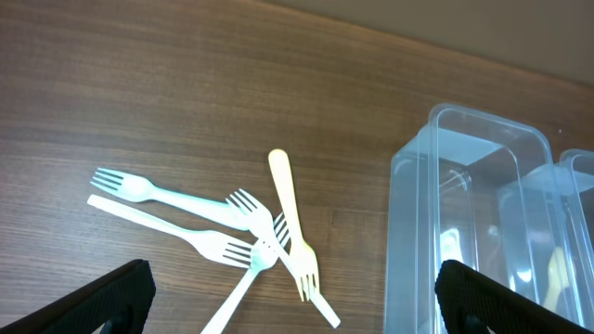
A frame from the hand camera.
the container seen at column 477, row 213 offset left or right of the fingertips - 8.8 in to the right.
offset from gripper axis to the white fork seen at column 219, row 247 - 3.0 in to the left and 5.0 in down.
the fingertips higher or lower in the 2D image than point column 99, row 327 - Higher.
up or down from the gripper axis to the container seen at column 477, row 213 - Down.
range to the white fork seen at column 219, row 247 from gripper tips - 8.5 in.
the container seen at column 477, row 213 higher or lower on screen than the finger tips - Higher.
